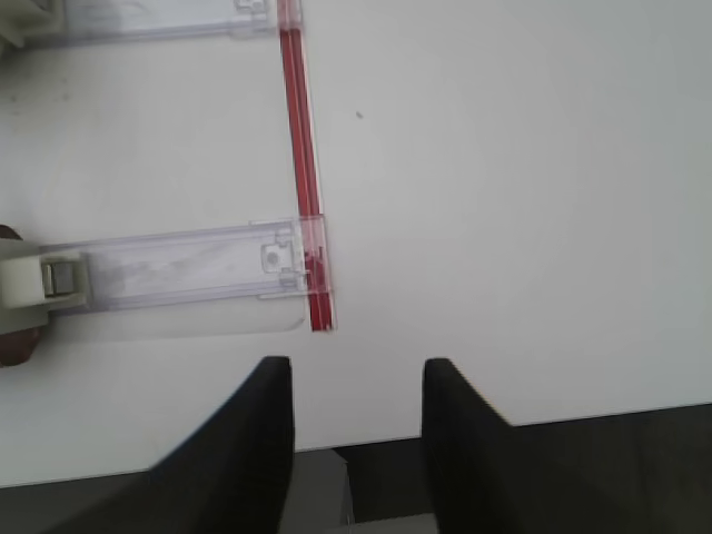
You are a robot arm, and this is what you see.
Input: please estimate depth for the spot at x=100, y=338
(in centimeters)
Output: 25.9 centimeters
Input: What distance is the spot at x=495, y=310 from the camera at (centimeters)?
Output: 26.8 centimeters
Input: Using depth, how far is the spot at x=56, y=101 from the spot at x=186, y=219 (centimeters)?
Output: 8.3 centimeters
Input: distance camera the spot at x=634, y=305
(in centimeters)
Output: 27.1 centimeters
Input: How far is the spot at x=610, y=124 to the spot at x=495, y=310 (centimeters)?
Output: 10.9 centimeters
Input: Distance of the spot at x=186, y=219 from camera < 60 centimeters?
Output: yes
